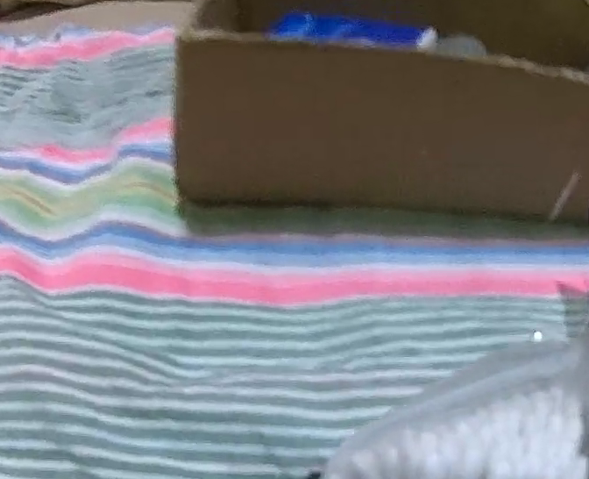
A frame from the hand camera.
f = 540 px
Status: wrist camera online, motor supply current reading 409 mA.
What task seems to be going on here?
Possibly moving items into or out of a box

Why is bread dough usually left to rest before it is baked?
Resting gives the yeast time to make gas so the dough rises.

How far off is the blue packet @ (347, 27) from whoever took this picture? [centimetres] Answer in JSON.
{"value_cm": 21.9}

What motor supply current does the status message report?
409 mA

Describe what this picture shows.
An open brown box with a blue item inside sits on a striped, multicoloured cloth, with a blurry grey-white object in the lower right corner.

i need the depth for the spot at (509, 321)
[centimetres] Answer in JSON.
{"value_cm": 15.8}

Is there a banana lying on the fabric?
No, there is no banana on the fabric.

